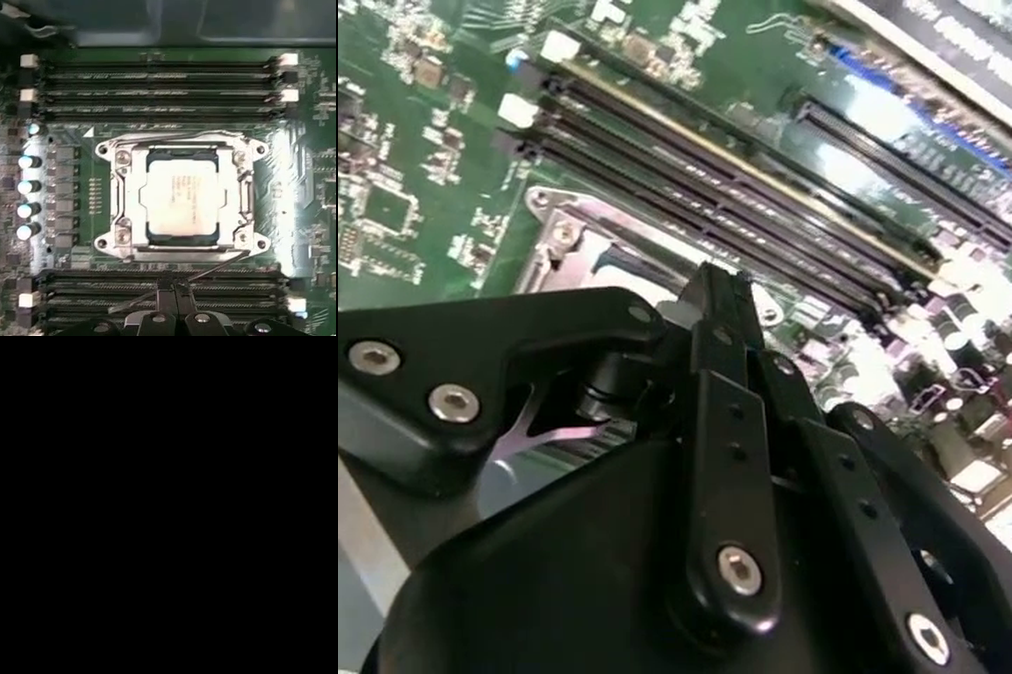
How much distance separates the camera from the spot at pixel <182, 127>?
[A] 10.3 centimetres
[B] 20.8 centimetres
B

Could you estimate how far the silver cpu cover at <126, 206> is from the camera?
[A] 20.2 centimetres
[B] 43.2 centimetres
A

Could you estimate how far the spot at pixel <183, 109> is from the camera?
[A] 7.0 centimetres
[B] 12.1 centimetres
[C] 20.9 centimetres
C

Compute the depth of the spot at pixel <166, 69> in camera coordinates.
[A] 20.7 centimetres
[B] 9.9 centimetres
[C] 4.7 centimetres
A

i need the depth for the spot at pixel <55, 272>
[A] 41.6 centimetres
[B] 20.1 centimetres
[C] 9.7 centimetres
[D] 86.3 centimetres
B

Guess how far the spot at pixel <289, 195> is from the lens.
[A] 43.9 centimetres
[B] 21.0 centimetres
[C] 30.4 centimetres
B

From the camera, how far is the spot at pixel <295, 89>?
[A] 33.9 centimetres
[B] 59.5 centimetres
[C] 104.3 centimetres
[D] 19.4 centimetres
D

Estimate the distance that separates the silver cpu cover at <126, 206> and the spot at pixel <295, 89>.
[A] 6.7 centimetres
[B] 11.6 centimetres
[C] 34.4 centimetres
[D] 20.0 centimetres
B

